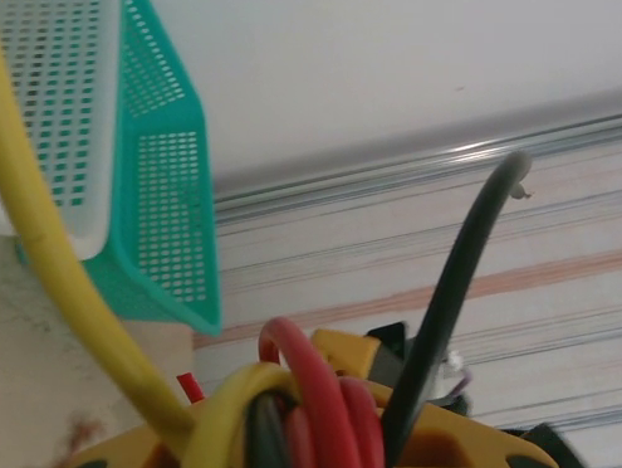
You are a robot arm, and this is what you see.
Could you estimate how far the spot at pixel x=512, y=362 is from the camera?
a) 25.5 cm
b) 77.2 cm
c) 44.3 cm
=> b
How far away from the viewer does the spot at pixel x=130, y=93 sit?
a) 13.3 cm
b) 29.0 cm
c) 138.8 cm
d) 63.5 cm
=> d
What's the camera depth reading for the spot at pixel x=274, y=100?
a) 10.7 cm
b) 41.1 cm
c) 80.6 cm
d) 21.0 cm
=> c
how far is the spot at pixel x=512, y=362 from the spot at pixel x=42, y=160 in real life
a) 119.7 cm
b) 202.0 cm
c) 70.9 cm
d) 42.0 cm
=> c
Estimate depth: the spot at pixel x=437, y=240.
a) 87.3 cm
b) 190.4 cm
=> a
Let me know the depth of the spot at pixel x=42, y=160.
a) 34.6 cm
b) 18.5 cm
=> a
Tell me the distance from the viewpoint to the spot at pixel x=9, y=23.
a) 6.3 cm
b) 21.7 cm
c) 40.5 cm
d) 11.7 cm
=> c
